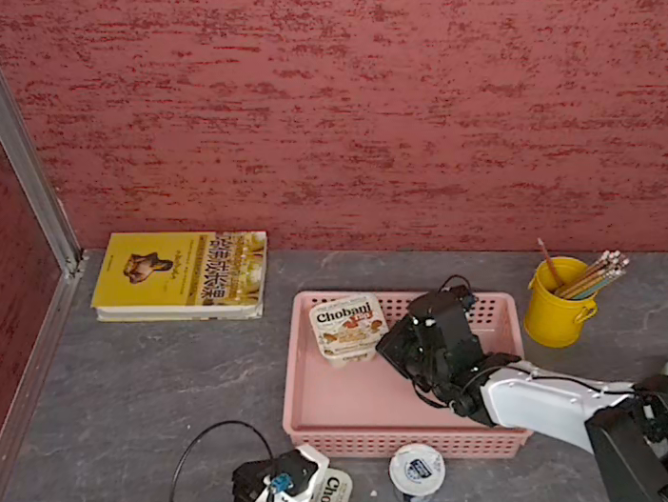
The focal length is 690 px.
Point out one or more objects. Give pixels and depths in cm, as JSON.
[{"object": "small Dairy Farmers yogurt cup", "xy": [417, 470], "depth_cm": 90.5}, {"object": "yellow book", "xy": [140, 276], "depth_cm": 115.0}, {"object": "yellow metal pencil cup", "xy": [554, 319], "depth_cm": 106.1}, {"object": "bundle of coloured pencils", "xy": [608, 267], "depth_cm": 99.2}]
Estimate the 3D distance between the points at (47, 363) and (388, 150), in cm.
65.4
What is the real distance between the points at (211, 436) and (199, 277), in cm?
62.8
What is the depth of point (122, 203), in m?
1.194
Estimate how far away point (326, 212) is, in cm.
119.7
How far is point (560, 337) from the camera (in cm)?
109.5
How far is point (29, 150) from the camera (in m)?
1.076
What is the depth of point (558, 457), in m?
0.982
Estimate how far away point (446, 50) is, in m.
0.962
